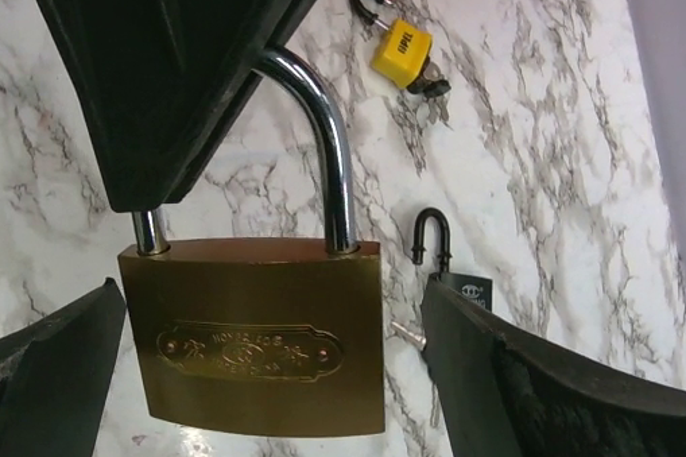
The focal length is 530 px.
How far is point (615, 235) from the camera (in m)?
0.547
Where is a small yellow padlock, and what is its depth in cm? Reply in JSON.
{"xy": [400, 59], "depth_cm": 42.5}
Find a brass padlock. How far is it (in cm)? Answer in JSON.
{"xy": [256, 332], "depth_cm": 12.7}
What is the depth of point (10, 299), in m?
0.328
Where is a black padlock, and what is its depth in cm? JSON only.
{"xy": [479, 289], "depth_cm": 43.8}
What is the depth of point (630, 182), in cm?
56.4
